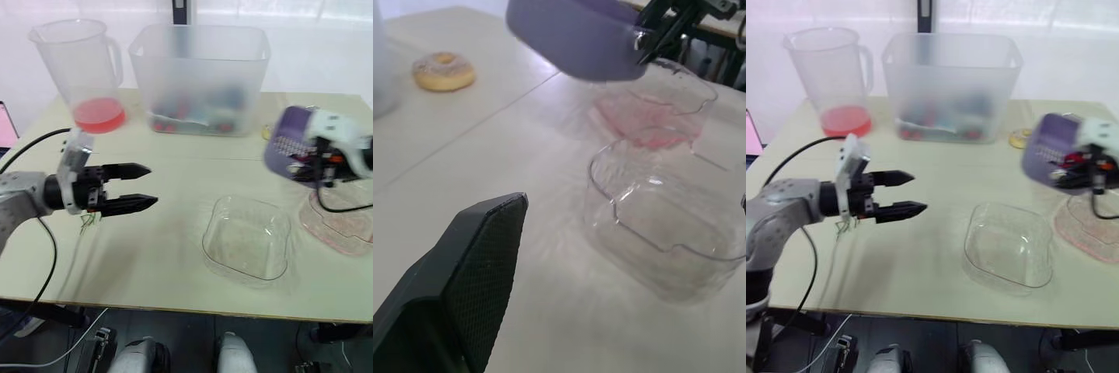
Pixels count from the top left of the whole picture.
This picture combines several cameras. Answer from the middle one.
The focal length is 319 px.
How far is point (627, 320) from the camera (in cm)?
24.8
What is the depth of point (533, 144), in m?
0.404
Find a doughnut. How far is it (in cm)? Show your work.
Pixel: (443, 71)
Edge pixels: (414, 79), (471, 65)
Span in the image = √((471 − 414)² + (79 − 65)²) = 59 px
True span ≈ 8.5 cm
Distance = focal length × true span ÷ span in the image = 319 × 8.5 ÷ 59 = 46.0 cm
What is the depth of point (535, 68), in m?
0.581
